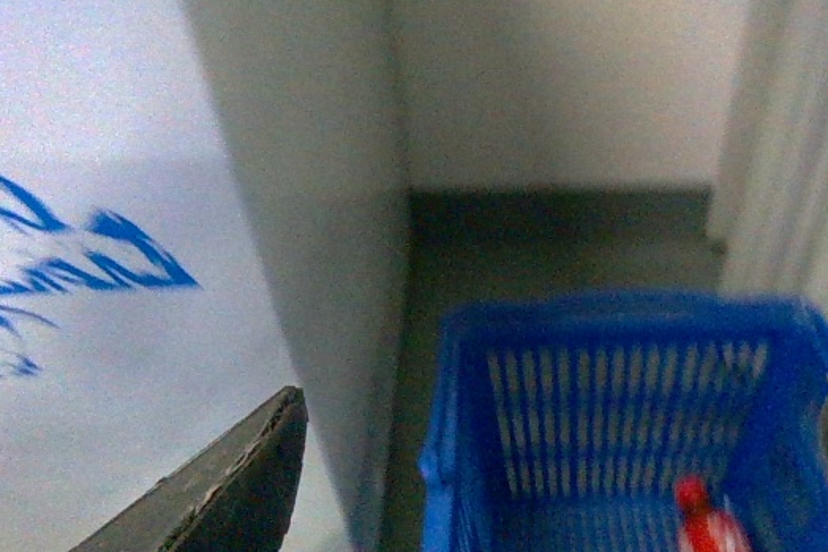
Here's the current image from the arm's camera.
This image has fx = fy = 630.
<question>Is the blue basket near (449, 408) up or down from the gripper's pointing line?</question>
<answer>down</answer>
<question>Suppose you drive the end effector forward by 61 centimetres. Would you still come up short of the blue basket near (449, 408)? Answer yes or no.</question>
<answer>No.</answer>
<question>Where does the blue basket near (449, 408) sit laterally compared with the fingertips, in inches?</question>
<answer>left: 2.0</answer>
